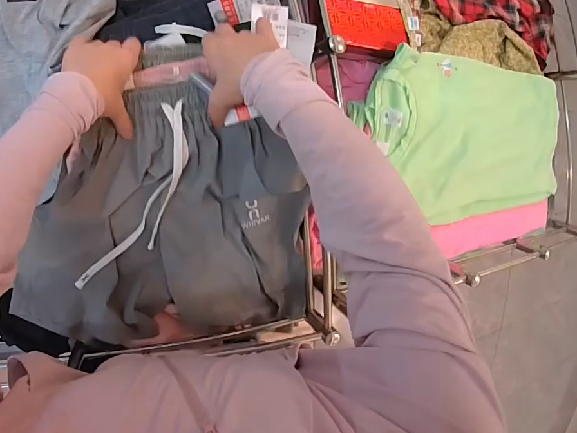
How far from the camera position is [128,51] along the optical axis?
374 millimetres

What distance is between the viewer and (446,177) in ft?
2.149

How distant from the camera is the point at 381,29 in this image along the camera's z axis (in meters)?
0.533

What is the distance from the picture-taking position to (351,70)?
0.618 metres

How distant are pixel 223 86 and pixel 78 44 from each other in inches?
6.74

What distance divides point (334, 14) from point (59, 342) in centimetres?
63.4

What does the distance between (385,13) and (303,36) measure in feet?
0.610

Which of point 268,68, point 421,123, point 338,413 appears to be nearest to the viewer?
point 338,413

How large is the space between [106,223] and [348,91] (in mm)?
428

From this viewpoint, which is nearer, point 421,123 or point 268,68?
point 268,68

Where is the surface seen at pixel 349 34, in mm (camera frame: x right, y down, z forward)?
(98, -252, 515)

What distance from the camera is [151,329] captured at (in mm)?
545

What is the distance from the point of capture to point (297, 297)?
23.94 inches

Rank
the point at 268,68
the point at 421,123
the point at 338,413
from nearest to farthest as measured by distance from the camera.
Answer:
the point at 338,413 < the point at 268,68 < the point at 421,123

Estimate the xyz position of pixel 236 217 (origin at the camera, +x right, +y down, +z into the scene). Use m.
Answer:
(-0.072, 0.001, 0.553)

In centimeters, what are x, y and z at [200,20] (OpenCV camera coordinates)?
(-9.7, -24.7, 44.5)

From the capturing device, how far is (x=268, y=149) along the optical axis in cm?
45.4

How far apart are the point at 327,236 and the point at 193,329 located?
0.967 feet

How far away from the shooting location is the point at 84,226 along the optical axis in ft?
1.537

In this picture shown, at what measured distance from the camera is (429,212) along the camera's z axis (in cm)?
65.5

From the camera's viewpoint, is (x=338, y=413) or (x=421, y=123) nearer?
(x=338, y=413)

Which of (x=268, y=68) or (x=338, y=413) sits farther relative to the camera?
(x=268, y=68)

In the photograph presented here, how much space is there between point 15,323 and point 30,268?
0.293ft
